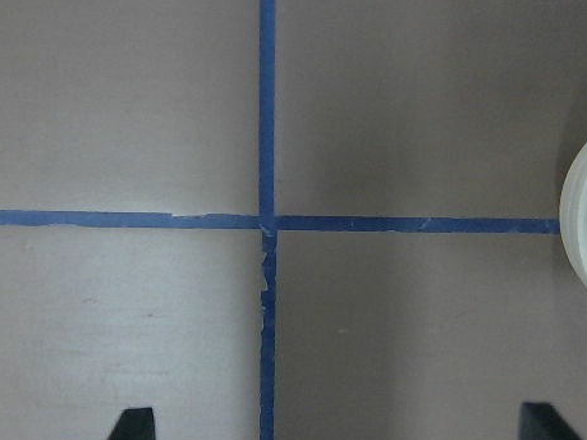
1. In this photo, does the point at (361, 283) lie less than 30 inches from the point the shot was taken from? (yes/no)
yes
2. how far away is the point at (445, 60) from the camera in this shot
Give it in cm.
37.8 centimeters
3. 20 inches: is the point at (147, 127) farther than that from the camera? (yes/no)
no
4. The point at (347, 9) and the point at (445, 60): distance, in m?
0.071 meters
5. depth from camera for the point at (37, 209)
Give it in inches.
15.0 inches
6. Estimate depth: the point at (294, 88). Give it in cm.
37.6 centimeters
